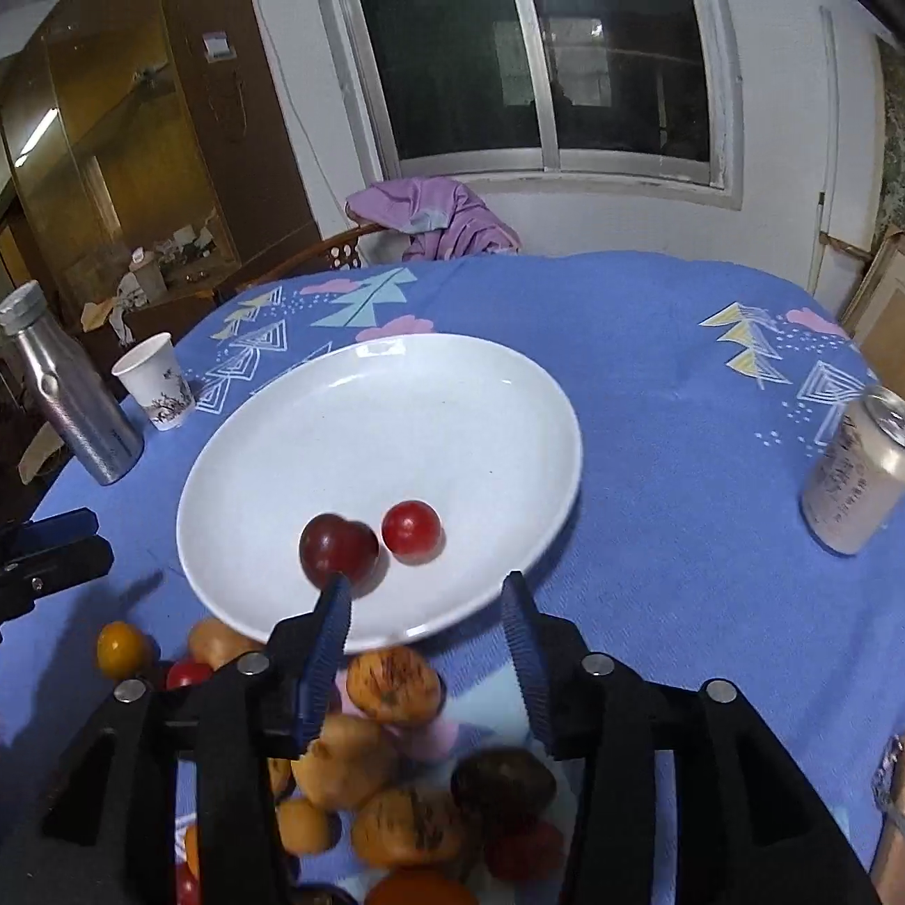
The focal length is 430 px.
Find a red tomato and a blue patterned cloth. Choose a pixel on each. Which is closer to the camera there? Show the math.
Red tomato: pixel (411, 526), depth ~ 21.5 cm
Blue patterned cloth: pixel (709, 381), depth ~ 28.5 cm
Depths: 21.5 < 28.5
Answer: red tomato
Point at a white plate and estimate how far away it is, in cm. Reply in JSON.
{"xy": [461, 425], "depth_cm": 29.4}
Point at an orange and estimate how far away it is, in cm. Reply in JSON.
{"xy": [121, 645], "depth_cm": 19.2}
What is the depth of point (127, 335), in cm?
114.6
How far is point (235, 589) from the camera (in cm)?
22.1
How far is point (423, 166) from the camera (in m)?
1.183
